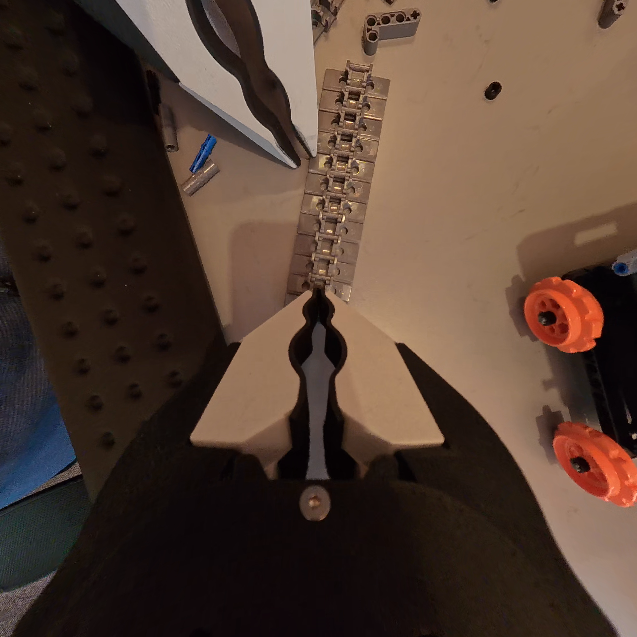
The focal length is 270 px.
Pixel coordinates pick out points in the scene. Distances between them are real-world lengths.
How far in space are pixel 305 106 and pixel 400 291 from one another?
0.108 meters

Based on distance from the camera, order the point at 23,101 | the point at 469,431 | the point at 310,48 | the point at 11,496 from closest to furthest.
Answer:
the point at 469,431, the point at 310,48, the point at 23,101, the point at 11,496

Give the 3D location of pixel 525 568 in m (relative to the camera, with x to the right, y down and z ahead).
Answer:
(0.033, 0.039, 0.042)

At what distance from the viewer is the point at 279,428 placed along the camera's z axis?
68 mm

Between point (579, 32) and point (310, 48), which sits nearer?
point (310, 48)

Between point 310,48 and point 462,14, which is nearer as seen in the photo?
point 310,48

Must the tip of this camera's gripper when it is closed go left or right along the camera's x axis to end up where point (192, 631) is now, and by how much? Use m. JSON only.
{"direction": "left", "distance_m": 0.018}

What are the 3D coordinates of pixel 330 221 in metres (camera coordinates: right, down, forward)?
(0.007, -0.058, 0.160)

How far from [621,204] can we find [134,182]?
0.279 meters

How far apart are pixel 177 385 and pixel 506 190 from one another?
0.724 feet

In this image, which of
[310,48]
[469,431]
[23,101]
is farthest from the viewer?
[23,101]

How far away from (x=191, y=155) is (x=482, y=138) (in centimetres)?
17.4

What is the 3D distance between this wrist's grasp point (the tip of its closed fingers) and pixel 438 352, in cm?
8.2

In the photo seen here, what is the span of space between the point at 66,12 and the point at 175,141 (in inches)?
2.94

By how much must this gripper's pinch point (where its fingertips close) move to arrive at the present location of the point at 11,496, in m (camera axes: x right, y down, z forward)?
(-0.314, 0.197, 0.121)

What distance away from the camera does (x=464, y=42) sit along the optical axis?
0.156 m

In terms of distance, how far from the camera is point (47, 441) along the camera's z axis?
0.818ft

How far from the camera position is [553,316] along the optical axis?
13.9 cm

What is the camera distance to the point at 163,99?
0.161 m

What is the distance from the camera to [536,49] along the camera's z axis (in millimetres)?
156

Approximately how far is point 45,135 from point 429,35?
222 millimetres

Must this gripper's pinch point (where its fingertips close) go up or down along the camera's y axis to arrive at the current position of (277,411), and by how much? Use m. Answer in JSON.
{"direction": "down", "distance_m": 0.039}

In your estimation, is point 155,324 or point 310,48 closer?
point 310,48

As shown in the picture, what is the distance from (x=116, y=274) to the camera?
0.475ft

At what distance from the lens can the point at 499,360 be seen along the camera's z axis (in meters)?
0.163

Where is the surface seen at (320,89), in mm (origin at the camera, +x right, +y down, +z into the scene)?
(1, -136, 159)

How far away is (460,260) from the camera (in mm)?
162
